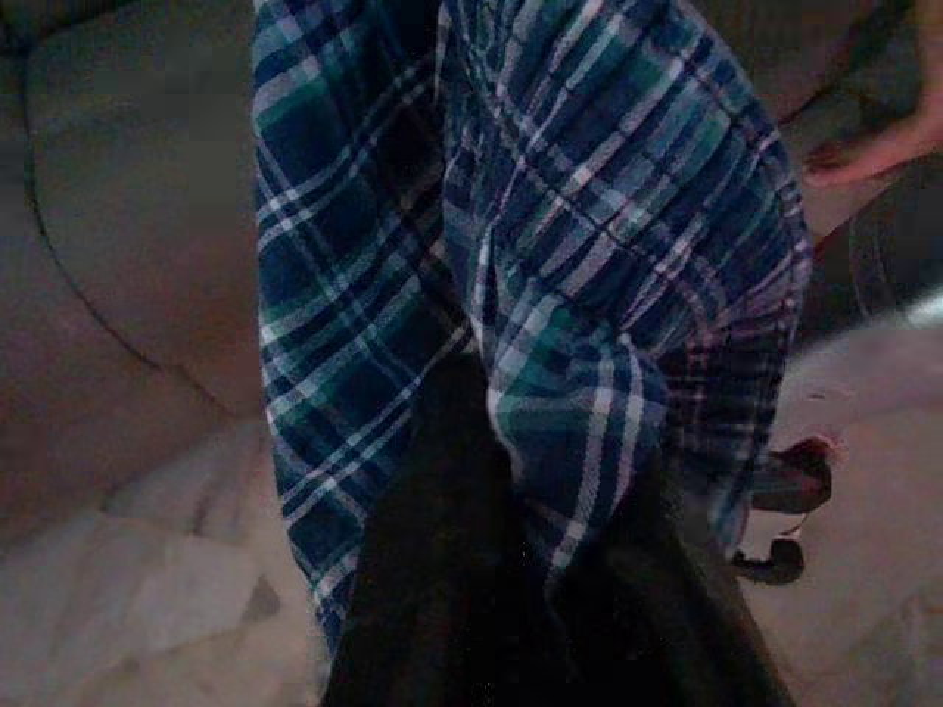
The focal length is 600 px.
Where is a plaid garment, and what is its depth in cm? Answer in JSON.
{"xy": [551, 183], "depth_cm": 6.8}
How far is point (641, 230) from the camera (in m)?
0.07
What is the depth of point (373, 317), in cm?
10.3
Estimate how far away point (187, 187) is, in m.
0.54
